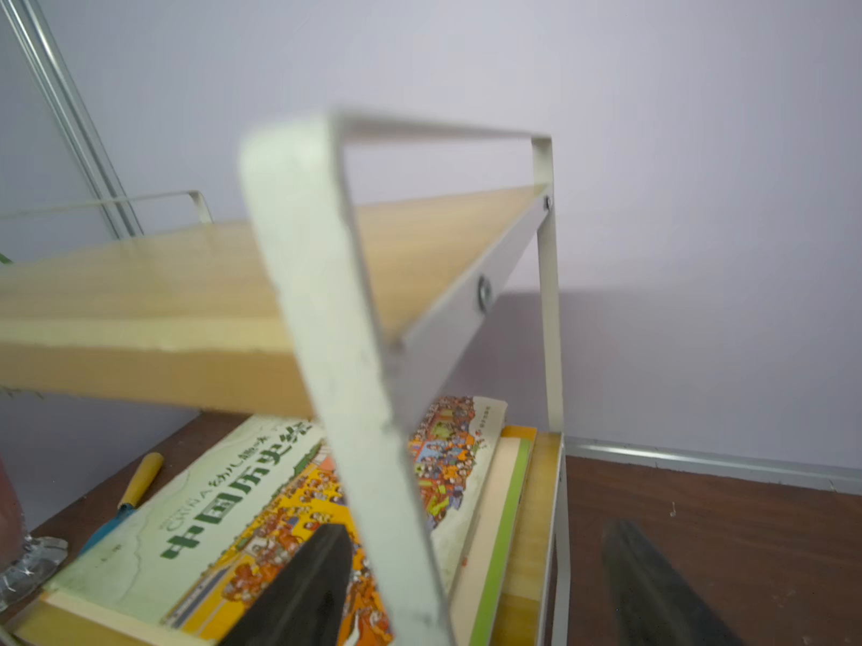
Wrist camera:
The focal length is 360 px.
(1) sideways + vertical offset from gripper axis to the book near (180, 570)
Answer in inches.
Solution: left by 6.4, then down by 5.2
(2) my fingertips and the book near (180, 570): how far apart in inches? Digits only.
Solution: 8.7
